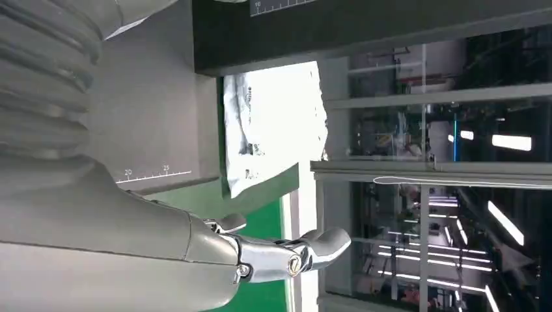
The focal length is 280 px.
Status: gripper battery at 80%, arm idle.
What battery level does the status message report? 80%
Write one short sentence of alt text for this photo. A grey robotic hand reaches out near a white plastic package, with large windows beyond.
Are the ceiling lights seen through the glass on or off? Switched on
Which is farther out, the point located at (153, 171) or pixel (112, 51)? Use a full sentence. When the point located at (153, 171) and pixel (112, 51) are compared by camera distance, the farther is the point located at (153, 171).
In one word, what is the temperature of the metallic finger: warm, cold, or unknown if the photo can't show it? Unknown
